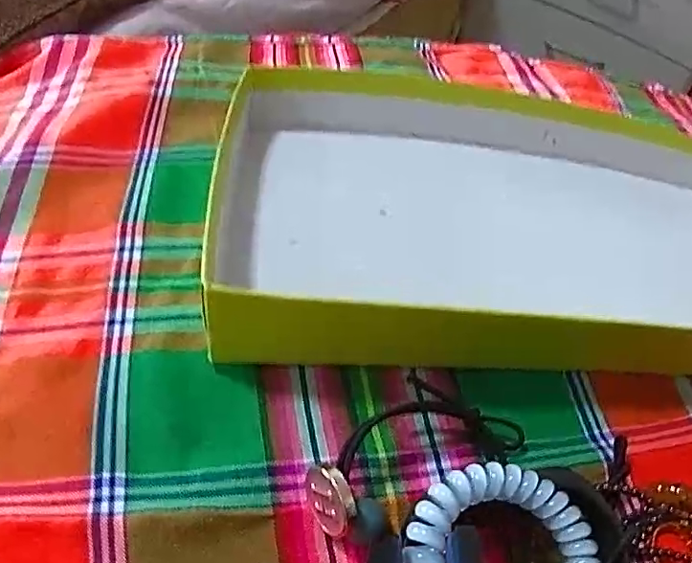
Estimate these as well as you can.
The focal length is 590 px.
The point at (89, 423) is how far from the camera? A rough figure will do. Answer in a sentence.
The image puts the point at (89, 423) at a depth of 16 centimetres.

Please report the distance between the lens and the point at (390, 224). A rough figure will do. Answer in a sentence.
The point at (390, 224) sits 24 centimetres from the camera.

Distance from camera: which is greater, the point at (571, 27) or the point at (380, 178)? Answer in a sentence.
In terms of distance to the camera, between the point at (571, 27) and the point at (380, 178) the larger belongs to the point at (571, 27).

Compare the point at (152, 416) with the point at (157, 12): which one is closer to the camera? Answer in a sentence.
Looking at the point at (152, 416) and the point at (157, 12), the camera sits closer to the point at (152, 416).

How far are the point at (157, 12) and the point at (380, 178) from each other? A rough figure will do. Answer in a sentence.
A straight line from the point at (157, 12) to the point at (380, 178) would be 34 centimetres long.

